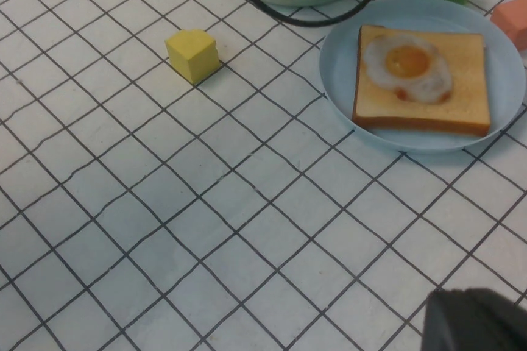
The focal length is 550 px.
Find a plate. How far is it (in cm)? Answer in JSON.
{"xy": [408, 12], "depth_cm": 56.7}
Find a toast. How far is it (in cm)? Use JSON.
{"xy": [384, 111], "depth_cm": 49.0}
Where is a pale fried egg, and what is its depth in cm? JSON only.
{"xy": [405, 62], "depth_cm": 50.8}
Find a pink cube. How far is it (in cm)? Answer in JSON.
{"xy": [519, 16], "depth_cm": 52.3}
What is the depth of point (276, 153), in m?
0.500
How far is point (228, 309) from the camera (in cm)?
43.1
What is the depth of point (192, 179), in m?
0.491
